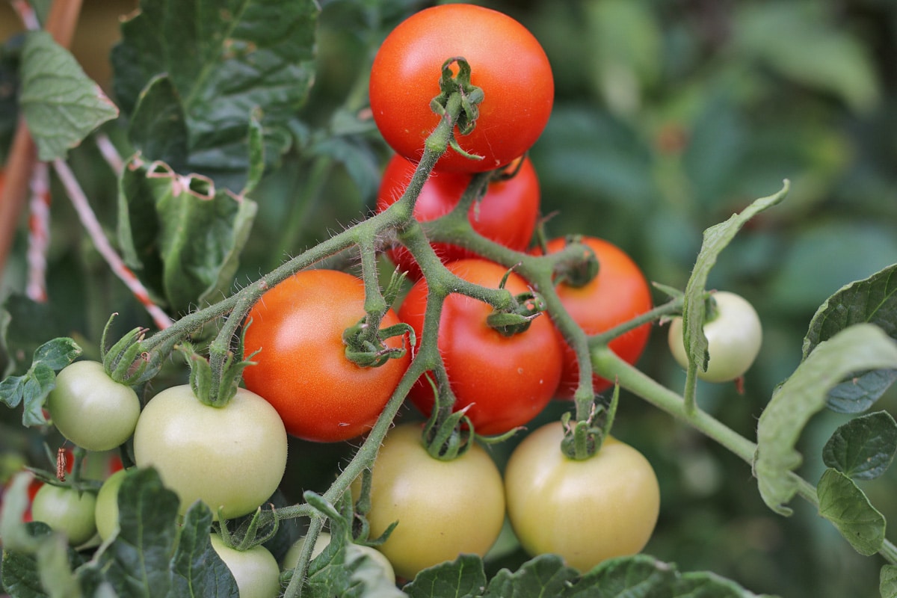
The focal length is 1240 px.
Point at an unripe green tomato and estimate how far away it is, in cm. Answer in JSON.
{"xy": [579, 498], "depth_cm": 25.0}
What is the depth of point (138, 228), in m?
0.28
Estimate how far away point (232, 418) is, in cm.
22.6
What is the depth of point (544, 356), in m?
0.26
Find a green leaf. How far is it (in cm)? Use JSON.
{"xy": [703, 273], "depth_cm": 22.9}
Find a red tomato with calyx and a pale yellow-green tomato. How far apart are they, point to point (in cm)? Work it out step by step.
Red tomato with calyx: pixel (487, 354), depth ≈ 25.4 cm
Pale yellow-green tomato: pixel (431, 502), depth ≈ 24.6 cm
Gap across the image ≈ 3.1 cm
Depth gap = 25.4 − 24.6 = 0.8 cm
Straight-line distance = √(gap across the image² + depth gap²) = √(3.1² + 0.8²) = 3.2 cm
